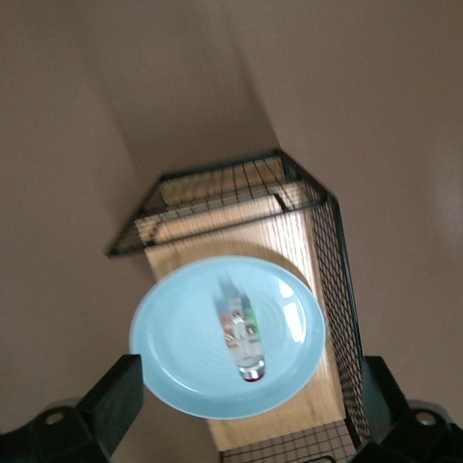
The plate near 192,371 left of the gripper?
Yes.
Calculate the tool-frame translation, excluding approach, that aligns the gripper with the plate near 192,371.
Left: 7.6 cm, down: 9.7 cm.
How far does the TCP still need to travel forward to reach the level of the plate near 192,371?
21.3 cm.
